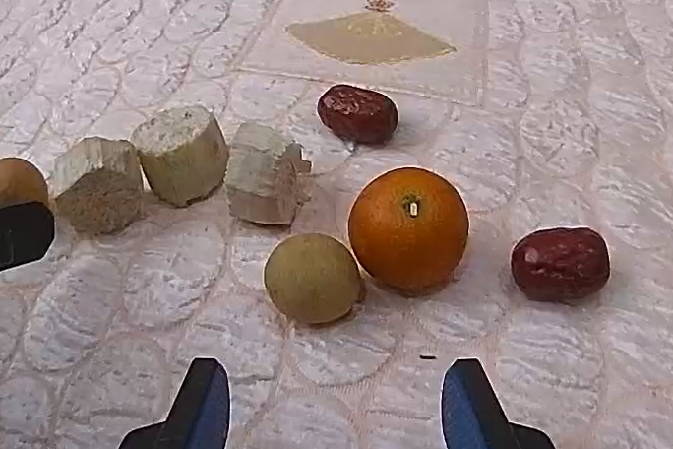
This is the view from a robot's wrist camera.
width of the brown fruit ... 2.5 centimeters
depth reading for the red date ... 15.4 centimeters
